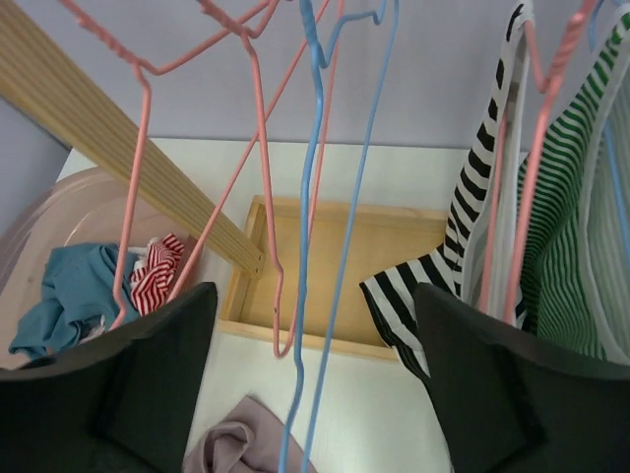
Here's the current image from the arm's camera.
| depth reading for the spot at (554, 218) | 39 cm |
| proximity winner the spot at (551, 183) vs the spot at (237, 428) | The spot at (551, 183) |
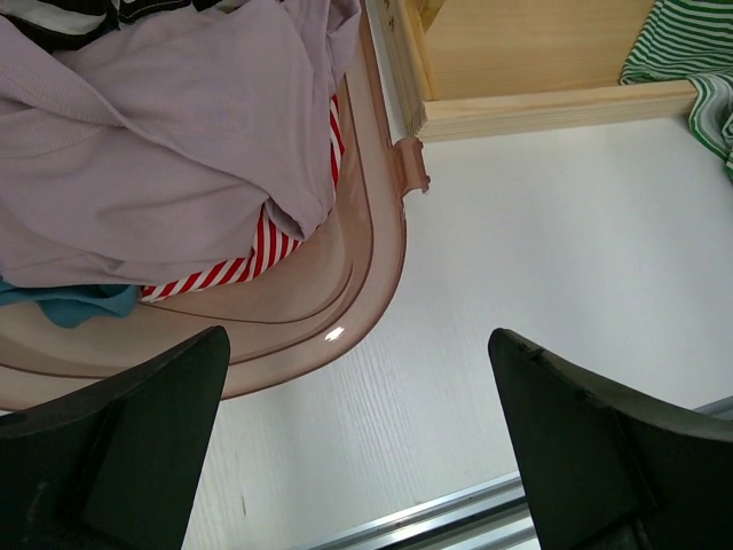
| depth reading for the spot at (75, 374) | 27 cm |
| proximity winner the spot at (655, 241) vs the spot at (54, 461) | The spot at (54, 461) |
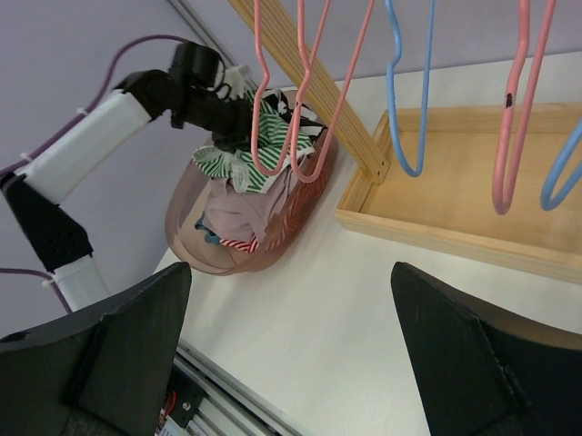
| depth reading for the spot at (267, 111) | 72 cm |
| proximity winner the spot at (125, 378) vs the spot at (521, 90) | The spot at (125, 378) |
